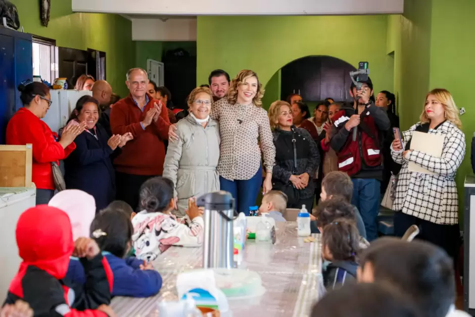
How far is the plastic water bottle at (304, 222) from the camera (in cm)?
306.6
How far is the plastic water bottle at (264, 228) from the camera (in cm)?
295.9
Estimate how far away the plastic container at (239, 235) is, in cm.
273.2
